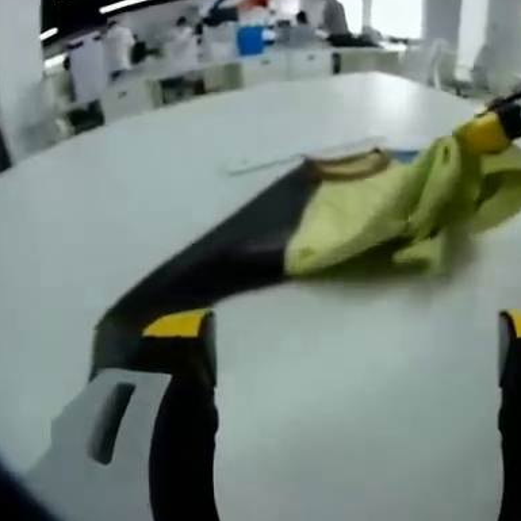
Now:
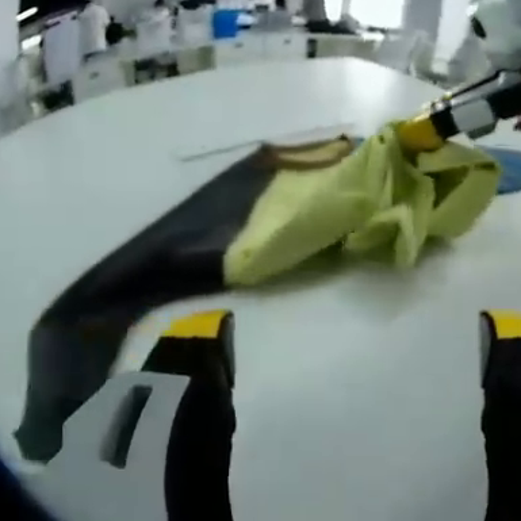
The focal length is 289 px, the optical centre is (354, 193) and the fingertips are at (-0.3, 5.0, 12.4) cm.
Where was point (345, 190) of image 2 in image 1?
[399, 193]
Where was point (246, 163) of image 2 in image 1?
[292, 175]
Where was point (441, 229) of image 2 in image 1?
[476, 230]
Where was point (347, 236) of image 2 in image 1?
[389, 235]
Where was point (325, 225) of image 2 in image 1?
[371, 225]
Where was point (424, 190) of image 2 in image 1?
[470, 193]
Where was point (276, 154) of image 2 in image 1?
[319, 167]
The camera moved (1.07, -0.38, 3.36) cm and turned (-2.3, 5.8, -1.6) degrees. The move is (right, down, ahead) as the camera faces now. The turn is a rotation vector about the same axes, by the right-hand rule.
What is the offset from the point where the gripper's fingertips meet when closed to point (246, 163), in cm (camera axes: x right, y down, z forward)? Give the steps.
Match in image 1: (292, 175)
Lens distortion: too large to triangulate
Depth by eye ≈ 32.0 cm
Right of the camera ≈ -12.6 cm
Down from the camera ≈ -3.6 cm
From the fingertips = (right, down, depth) − fingertips = (-12.6, -3.6, 32.0) − (-0.3, 5.0, 12.4) = (-12.3, -8.6, 19.6) cm
Would closing now pinch that exact spot? no
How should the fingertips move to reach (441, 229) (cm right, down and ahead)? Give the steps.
Match in image 1: (476, 230)
Lens distortion: too large to triangulate
Depth by eye ≈ 24.2 cm
Right of the camera ≈ 7.6 cm
Down from the camera ≈ 3.1 cm
From the fingertips = (right, down, depth) − fingertips = (7.6, 3.1, 24.2) − (-0.3, 5.0, 12.4) = (7.9, -1.9, 11.8) cm
Would closing now pinch that exact spot? no
